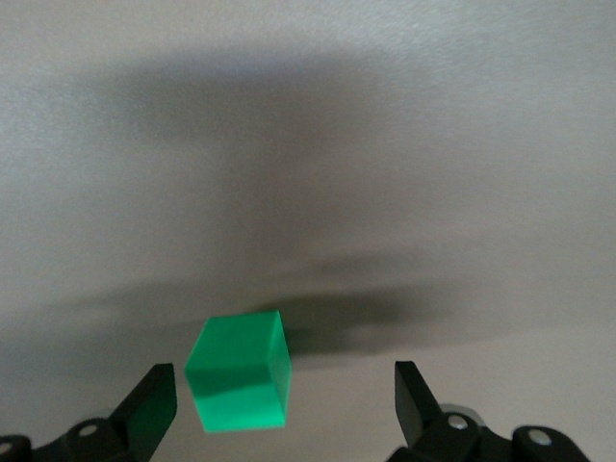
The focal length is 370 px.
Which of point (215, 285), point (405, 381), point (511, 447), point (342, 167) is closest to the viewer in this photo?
point (511, 447)

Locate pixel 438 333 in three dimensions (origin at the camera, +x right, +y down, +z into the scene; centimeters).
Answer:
(6.4, 5.0, 18.5)

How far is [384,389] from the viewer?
20.0cm

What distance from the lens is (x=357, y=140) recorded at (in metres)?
0.149

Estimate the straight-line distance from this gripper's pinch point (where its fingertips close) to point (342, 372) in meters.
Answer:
0.046

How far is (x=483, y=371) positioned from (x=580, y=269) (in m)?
0.069

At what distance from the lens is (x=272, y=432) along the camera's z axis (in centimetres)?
21.7

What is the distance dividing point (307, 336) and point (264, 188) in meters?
0.080

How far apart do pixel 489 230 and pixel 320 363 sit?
10.6 cm

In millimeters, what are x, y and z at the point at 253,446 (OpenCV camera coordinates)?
(-34, 128, 221)

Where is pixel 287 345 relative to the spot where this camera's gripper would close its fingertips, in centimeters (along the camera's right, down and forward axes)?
(-0.1, -0.2, 2.8)

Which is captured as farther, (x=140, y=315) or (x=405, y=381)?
(x=140, y=315)

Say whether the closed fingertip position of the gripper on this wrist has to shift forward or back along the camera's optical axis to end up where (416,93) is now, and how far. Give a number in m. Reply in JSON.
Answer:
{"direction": "back", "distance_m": 0.022}

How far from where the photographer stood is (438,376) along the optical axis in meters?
0.196

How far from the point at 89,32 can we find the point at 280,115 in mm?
76

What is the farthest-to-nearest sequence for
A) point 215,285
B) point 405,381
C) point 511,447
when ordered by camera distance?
point 215,285 > point 405,381 > point 511,447

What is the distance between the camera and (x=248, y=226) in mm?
166

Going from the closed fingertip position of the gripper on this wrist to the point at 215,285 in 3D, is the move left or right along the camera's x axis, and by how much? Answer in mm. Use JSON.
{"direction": "left", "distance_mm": 35}

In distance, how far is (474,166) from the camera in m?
0.152

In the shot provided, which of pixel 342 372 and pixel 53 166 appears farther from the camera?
pixel 342 372

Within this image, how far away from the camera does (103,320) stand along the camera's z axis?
189 millimetres

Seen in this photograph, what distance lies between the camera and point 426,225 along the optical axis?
0.163 meters

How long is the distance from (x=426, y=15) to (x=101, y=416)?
0.262 meters

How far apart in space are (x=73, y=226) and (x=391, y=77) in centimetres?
15.2

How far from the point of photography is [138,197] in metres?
0.162

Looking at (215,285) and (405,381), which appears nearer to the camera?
(405,381)

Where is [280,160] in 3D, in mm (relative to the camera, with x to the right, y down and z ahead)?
(-12, -30, 154)
